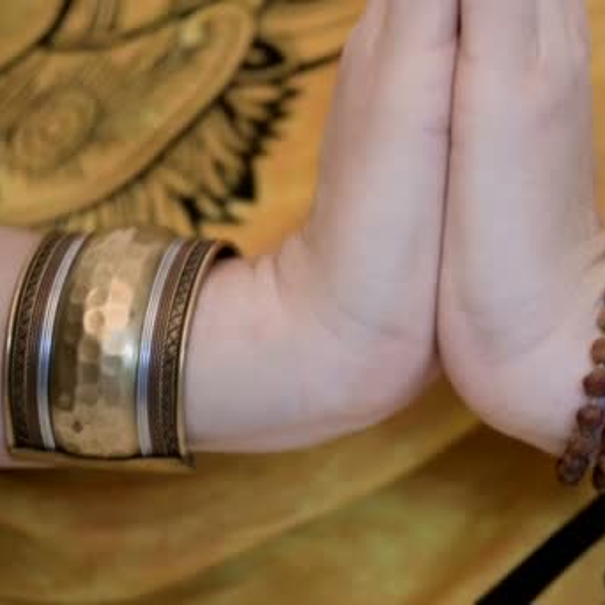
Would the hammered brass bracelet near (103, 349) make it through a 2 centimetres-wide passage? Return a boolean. False
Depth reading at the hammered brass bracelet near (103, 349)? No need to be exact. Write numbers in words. Forty-three centimetres.
